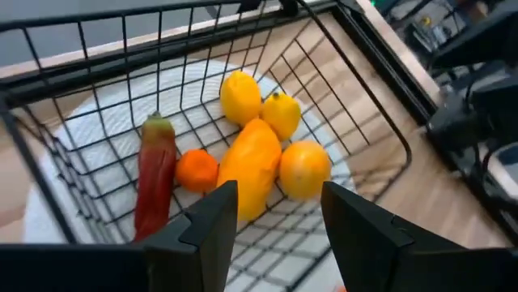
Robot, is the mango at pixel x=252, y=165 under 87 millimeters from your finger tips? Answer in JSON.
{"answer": false}
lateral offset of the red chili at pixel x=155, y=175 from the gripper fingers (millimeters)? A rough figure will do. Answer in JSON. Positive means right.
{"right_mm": -104}
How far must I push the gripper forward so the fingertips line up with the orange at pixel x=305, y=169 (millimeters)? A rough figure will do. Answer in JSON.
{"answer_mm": 150}
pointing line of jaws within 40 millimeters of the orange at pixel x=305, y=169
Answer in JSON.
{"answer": false}
